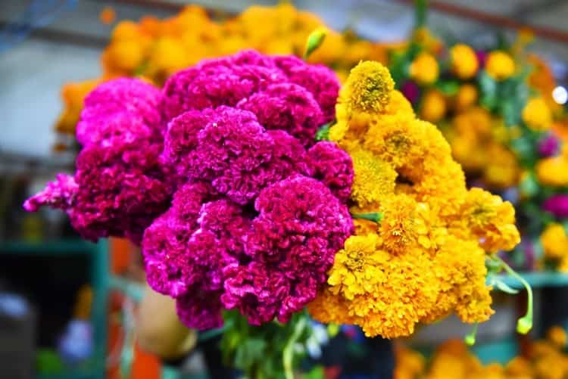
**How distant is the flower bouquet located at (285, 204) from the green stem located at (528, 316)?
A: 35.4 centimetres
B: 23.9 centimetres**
B

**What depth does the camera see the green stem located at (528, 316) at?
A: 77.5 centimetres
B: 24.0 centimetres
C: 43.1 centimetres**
A

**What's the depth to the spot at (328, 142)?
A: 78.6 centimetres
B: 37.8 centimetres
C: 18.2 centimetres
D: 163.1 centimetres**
A

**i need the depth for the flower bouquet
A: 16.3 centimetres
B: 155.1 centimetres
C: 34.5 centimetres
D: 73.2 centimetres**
D

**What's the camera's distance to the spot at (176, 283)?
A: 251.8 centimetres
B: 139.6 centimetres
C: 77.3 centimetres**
C

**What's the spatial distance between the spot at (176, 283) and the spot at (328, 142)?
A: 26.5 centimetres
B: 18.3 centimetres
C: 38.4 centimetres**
B

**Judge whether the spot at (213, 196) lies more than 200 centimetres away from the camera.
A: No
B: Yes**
A

